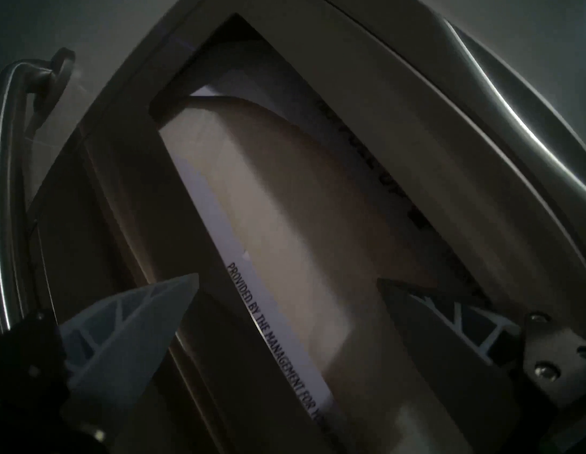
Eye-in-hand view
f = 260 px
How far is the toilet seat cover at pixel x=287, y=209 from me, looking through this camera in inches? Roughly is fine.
5
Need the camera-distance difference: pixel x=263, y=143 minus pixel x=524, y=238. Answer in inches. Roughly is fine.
2
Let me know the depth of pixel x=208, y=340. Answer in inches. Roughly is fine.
5
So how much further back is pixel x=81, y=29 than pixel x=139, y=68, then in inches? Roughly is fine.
3
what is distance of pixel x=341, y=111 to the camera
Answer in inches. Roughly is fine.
4
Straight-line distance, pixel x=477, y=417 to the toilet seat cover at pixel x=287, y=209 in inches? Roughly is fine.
4
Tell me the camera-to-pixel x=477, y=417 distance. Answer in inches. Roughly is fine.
2
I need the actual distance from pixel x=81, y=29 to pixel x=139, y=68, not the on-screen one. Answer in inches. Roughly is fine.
8
